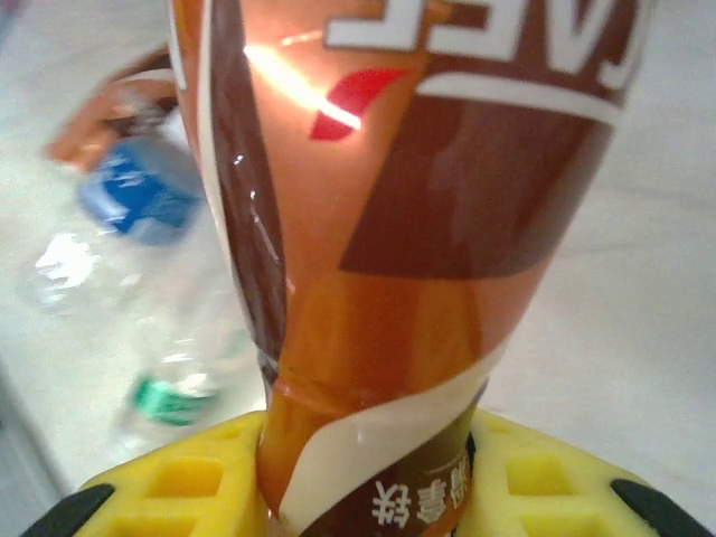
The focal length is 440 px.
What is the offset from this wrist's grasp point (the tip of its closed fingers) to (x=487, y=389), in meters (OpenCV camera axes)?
(0.063, 0.023, 0.119)

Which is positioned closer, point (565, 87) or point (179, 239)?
point (565, 87)

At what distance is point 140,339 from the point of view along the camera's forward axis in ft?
1.03

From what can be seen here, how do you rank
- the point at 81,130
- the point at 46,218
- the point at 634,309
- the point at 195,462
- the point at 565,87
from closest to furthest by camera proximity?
the point at 565,87 → the point at 195,462 → the point at 634,309 → the point at 81,130 → the point at 46,218

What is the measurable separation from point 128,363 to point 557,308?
0.28 metres

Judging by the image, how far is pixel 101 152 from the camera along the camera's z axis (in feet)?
0.97

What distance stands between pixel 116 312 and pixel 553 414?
30.2 cm

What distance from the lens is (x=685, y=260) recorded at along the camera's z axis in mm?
189

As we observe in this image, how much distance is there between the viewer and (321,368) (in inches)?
2.06

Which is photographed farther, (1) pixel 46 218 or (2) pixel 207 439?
(1) pixel 46 218

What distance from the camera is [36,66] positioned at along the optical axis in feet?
1.53

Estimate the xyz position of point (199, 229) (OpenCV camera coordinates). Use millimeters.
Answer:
(-109, -29, 314)

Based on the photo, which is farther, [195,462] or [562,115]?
[195,462]

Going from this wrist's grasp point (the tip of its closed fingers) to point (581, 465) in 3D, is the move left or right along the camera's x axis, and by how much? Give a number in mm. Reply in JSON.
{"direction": "right", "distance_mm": 33}

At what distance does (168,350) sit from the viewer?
0.23 metres

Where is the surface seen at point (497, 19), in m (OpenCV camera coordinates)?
(0.013, -0.023, 0.040)

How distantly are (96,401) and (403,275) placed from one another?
347 millimetres

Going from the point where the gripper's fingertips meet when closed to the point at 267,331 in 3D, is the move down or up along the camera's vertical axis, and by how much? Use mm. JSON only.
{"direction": "up", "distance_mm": 27}

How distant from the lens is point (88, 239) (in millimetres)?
276

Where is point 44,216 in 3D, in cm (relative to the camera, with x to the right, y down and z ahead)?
(-28.3, -4.9, 39.9)

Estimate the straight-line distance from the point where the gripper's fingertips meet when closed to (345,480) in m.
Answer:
0.04

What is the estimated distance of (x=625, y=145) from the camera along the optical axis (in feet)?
0.69

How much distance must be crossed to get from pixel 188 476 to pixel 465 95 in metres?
0.07

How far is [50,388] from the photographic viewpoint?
1.128 ft

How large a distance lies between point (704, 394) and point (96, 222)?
0.33m

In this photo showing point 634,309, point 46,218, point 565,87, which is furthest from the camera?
point 46,218

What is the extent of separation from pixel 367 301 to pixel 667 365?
19.2 centimetres
